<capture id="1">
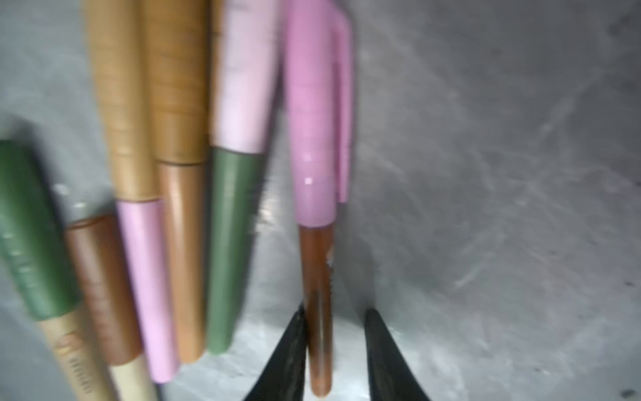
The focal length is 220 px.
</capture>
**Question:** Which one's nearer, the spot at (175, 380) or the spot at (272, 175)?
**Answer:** spot at (272, 175)

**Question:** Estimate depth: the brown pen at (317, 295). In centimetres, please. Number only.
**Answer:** 7.8

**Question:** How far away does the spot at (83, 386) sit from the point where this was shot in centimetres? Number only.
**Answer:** 9.3

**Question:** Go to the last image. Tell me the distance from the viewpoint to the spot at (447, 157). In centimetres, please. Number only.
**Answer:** 7.5

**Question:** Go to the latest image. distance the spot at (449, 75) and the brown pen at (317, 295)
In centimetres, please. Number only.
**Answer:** 7.8

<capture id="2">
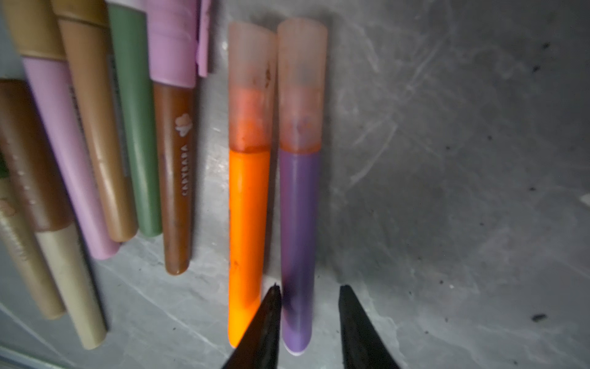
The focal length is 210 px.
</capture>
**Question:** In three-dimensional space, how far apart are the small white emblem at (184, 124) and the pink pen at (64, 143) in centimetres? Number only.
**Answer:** 4.7

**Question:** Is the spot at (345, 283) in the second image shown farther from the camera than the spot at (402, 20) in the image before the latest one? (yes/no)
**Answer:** yes

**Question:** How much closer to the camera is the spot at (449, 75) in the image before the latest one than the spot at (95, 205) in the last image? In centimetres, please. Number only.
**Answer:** 2.1

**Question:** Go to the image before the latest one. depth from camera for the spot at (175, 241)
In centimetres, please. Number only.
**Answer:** 7.2

